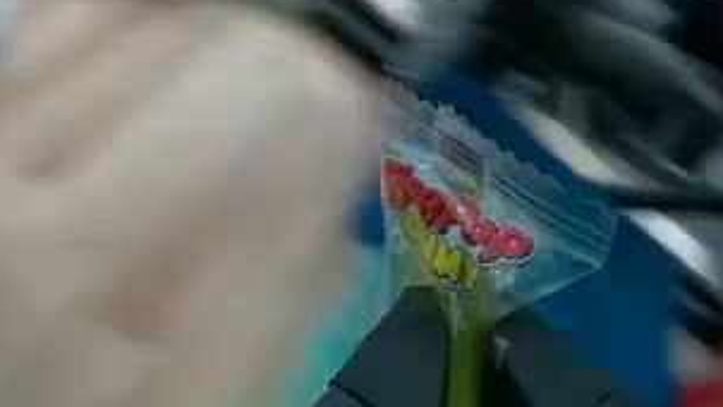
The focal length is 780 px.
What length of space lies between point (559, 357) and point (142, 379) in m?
0.33

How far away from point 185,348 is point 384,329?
13.11 inches

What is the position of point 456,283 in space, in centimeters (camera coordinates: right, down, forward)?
(1.3, 1.1, 10.3)

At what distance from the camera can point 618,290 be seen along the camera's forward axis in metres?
0.68

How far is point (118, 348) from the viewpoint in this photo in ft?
1.25

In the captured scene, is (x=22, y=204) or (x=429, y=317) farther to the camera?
(x=22, y=204)

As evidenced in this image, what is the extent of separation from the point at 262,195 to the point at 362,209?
83 millimetres

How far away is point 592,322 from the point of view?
64.3 cm

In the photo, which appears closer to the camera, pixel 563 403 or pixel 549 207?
pixel 563 403

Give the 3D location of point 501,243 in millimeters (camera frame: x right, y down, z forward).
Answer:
(20, 6, 108)

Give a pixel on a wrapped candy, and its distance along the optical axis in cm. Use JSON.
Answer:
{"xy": [475, 226], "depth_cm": 11.0}

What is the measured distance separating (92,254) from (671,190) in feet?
1.65

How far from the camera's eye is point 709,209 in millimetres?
670

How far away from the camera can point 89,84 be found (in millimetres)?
478

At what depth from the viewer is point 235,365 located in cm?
41.5

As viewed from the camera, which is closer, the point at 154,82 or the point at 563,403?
the point at 563,403

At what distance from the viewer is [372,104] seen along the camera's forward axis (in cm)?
65.9

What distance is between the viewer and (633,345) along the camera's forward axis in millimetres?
608
